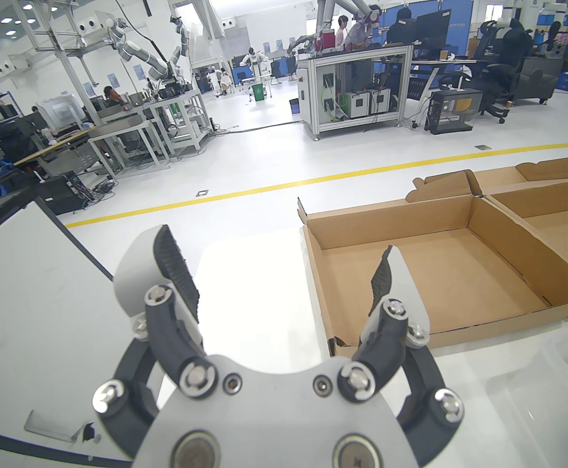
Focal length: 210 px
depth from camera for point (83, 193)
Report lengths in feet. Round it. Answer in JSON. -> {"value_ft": 8}
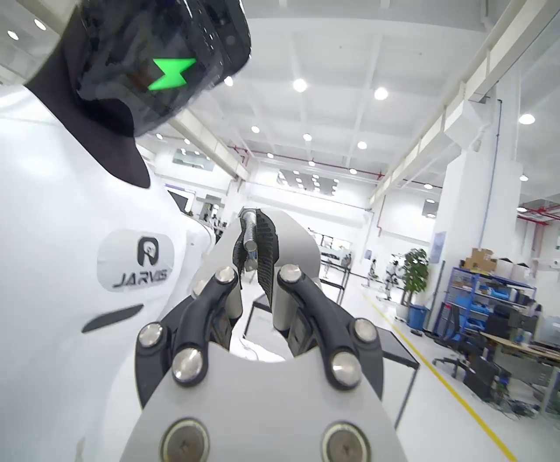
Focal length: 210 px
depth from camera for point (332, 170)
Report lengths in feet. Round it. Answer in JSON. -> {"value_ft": 28}
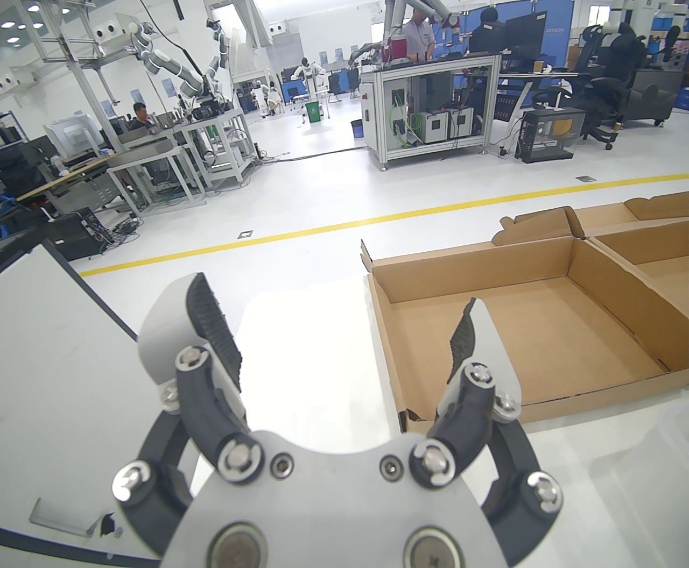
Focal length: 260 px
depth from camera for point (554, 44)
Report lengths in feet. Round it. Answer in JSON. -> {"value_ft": 10}
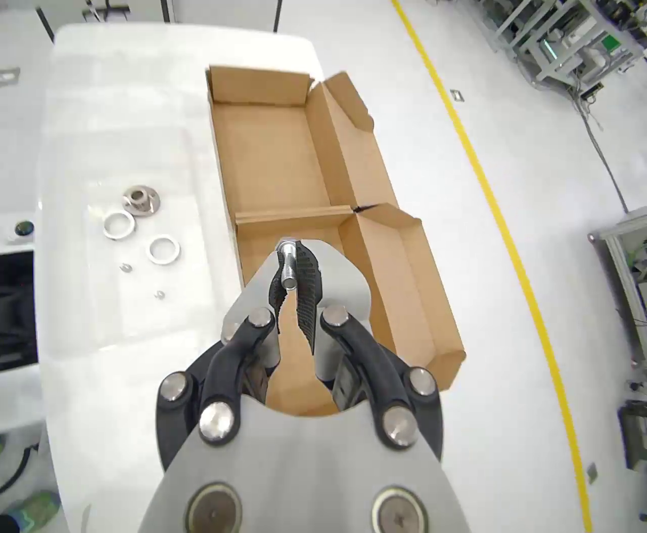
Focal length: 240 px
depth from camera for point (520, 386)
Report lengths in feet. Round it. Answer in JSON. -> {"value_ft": 4}
